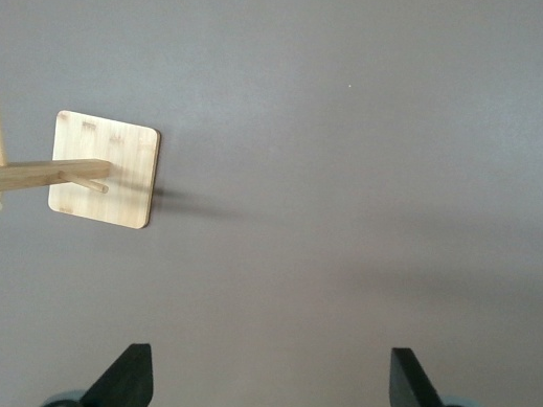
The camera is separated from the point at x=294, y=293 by 654 mm.
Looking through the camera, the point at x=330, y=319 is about 653 mm away.
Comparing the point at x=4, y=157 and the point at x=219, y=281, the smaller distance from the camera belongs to the point at x=4, y=157.
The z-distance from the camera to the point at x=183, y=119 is 640 mm.
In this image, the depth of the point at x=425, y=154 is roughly 605 mm.
